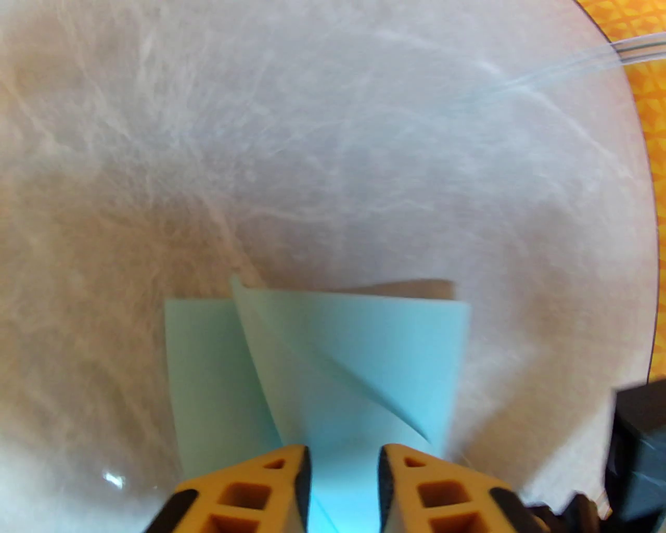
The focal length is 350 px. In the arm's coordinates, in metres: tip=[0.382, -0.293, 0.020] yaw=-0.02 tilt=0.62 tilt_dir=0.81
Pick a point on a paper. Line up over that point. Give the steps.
Paper: at (343, 469)
Spot straight below the gripper: (303, 428)
Error right in the image: about 0.013 m
Error up in the image: about -0.020 m
Image right, in the arm's axes = (cos(yaw), sin(yaw)) = (cos(-0.02), sin(-0.02)) = (1.000, -0.020)
Image up, in the arm's axes = (-sin(yaw), cos(yaw)) = (0.020, 1.000)
Move = error right * image right + error up * image up = 0.013 * (1.000, -0.020) + (-0.020) * (0.020, 1.000) = (0.013, -0.020) m
Target = tip + move = (0.382, -0.293) + (0.013, -0.020) = (0.395, -0.313) m
Length of the move = sqrt(0.013^2 + (-0.020)^2) = 0.024 m
Lined up before moving (within 0.02 m)? 0.024 >= 0.02, so no
